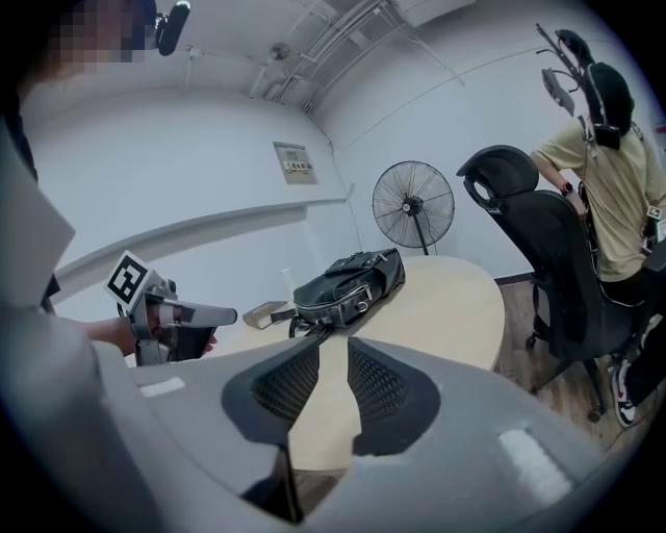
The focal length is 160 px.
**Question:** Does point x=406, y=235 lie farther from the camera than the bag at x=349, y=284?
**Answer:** Yes.

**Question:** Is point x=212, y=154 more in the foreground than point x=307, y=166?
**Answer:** Yes.

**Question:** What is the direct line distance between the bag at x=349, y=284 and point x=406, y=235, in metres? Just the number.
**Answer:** 1.26

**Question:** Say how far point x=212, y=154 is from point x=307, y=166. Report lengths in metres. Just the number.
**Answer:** 0.99

